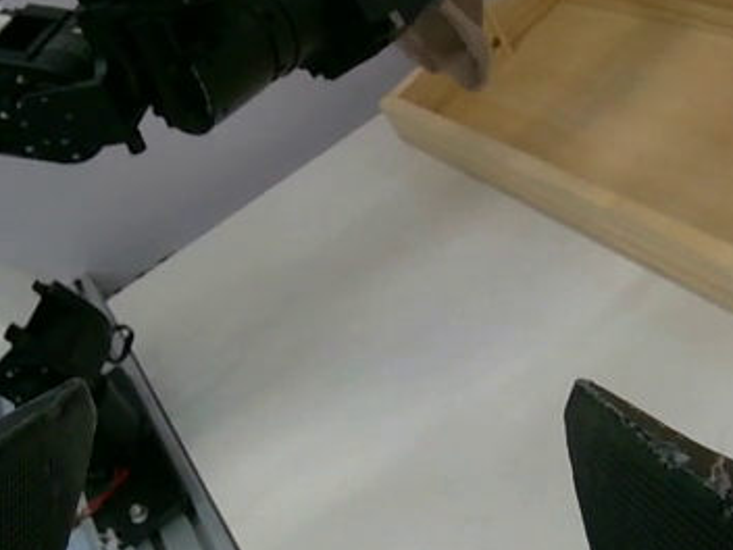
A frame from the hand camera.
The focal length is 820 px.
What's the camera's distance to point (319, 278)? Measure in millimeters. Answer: The camera is 730 millimeters from point (319, 278).
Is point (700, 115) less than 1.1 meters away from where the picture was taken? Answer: Yes
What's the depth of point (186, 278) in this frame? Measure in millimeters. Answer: That's 817 millimeters.
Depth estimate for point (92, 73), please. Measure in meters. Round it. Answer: Close to 0.40 meters.
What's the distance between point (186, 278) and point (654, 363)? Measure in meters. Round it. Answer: Around 0.47 meters, point to point.
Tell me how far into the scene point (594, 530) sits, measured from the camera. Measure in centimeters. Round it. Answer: Roughly 13 centimeters from the viewpoint.
